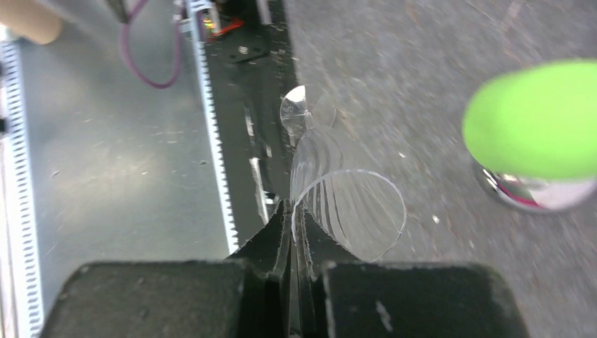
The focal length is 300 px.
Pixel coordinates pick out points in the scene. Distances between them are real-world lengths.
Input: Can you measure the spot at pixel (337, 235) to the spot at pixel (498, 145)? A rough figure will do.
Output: About 26 centimetres
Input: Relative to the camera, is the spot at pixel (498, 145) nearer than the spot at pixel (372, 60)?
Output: Yes
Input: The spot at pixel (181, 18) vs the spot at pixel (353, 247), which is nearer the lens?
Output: The spot at pixel (353, 247)
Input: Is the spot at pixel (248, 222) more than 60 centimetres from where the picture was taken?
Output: No
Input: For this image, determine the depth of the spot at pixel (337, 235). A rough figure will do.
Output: About 43 centimetres
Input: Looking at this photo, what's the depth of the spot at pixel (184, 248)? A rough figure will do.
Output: About 47 centimetres
